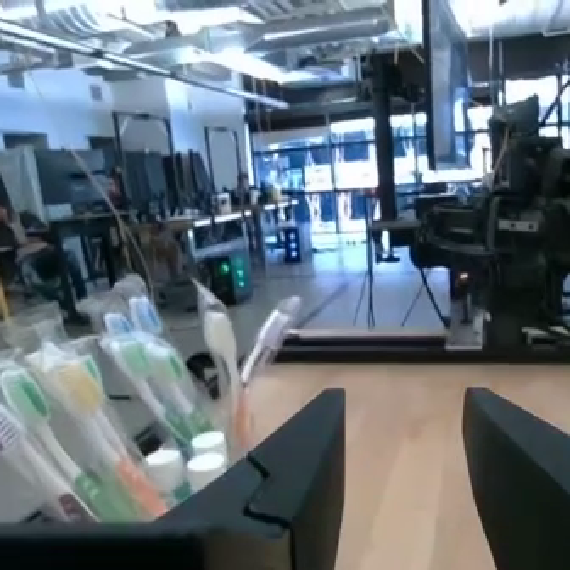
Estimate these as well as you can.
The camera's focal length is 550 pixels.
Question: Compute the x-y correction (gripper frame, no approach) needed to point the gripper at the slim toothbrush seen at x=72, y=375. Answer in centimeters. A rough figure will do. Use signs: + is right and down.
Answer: [-16, 7]

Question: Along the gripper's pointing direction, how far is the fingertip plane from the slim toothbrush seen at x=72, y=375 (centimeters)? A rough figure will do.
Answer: 16

